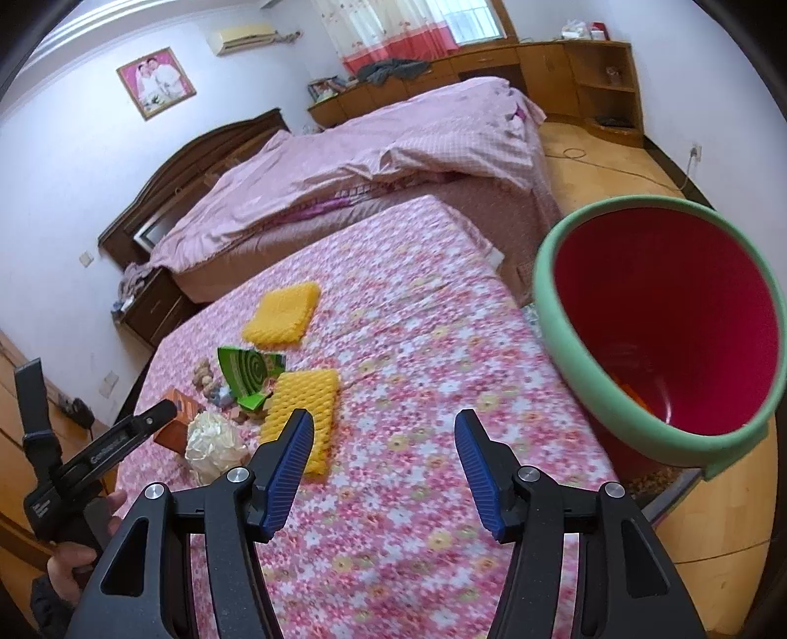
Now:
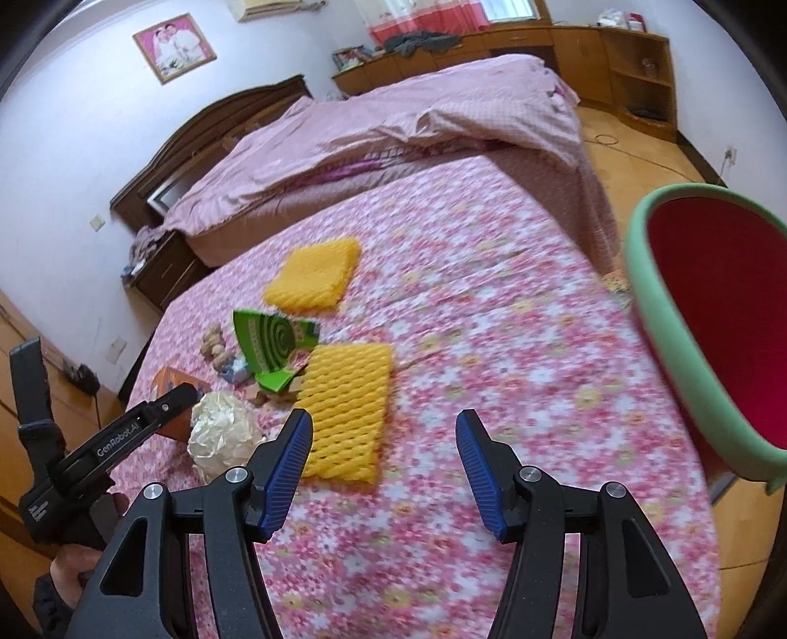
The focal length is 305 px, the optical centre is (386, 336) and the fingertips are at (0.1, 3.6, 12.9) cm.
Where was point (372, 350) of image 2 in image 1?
[321, 374]
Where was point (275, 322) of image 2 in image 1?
[251, 355]
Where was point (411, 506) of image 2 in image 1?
[350, 490]
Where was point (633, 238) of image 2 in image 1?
[539, 262]
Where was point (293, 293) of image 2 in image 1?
[266, 331]
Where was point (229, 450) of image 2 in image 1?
[217, 454]
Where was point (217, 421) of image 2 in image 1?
[207, 432]
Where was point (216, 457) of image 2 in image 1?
[207, 459]
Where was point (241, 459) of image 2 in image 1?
[229, 461]
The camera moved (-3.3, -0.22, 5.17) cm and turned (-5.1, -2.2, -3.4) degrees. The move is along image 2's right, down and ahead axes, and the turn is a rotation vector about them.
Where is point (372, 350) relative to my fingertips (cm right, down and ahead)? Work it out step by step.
In image 1: (321, 374)
Lens distortion: small
With the camera's turn undone = (321, 374) rotated by (5.1, 2.2, 3.4) degrees = (332, 343)
Disparity in x = 332 − 372 = -40 px
Pixels from centre = 332 − 386 = -54 px
Depth = (focal length × move right − pixels from centre × move ahead) ÷ disparity = (305 × (-3.3) − (-54) × 5.17) ÷ (-40) = (-1006.5 − (-279.18)) ÷ (-40) = -727.32 ÷ (-40) = 18.2 cm
Right of the camera = (x − centre x) × depth ÷ focal length = (372 − 386) × 18.2 ÷ 305 = -0.8 cm
Down from the camera = (y − centre y) × depth ÷ focal length = (350 − 336) × 18.2 ÷ 305 = 0.8 cm
From the fingertips = (right, down, depth) − fingertips = (-0.8, 0.8, 18.2) − (0.1, 3.6, 12.9) = (-0.9, -2.8, 5.3) cm
If I closed now, would that point be between the fingertips? no
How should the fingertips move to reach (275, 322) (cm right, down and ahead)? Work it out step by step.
In image 1: (251, 355)
Lens distortion: too large to triangulate
Estimated depth ≈ 20.8 cm
Right of the camera ≈ -8.0 cm
Down from the camera ≈ -1.0 cm
From the fingertips = (right, down, depth) − fingertips = (-8.0, -1.0, 20.8) − (0.1, 3.6, 12.9) = (-8.1, -4.6, 7.9) cm
If I closed now, would that point be between the fingertips? no
